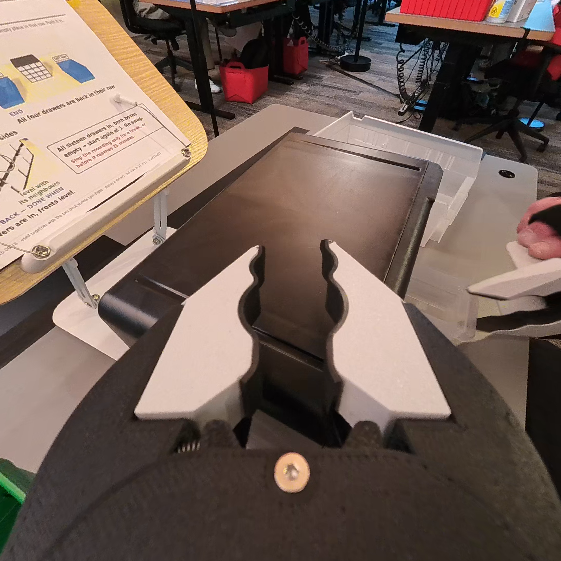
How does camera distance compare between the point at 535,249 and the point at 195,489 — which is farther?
the point at 535,249

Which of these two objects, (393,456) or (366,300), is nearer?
(393,456)

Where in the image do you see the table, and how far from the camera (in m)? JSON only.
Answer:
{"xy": [497, 194], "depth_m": 0.582}

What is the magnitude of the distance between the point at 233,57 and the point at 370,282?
11.501 feet

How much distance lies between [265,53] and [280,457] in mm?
3176

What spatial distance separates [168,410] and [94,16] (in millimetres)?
473

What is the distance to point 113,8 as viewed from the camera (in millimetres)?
3766

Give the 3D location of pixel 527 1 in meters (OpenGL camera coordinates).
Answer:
(1.138, 1.281, -1.225)

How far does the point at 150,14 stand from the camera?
2490 mm

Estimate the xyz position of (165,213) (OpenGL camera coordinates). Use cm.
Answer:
(-17.0, 10.0, -43.1)

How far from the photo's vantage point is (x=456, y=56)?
1.402 metres

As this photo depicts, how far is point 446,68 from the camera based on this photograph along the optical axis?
4.780 feet

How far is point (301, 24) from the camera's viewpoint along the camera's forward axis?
9.343ft

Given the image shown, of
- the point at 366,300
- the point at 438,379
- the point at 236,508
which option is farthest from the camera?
the point at 366,300

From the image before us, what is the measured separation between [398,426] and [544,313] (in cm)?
25.9

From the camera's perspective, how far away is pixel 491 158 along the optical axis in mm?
676

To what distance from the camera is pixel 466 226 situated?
52.1 cm

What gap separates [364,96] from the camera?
278.3 cm
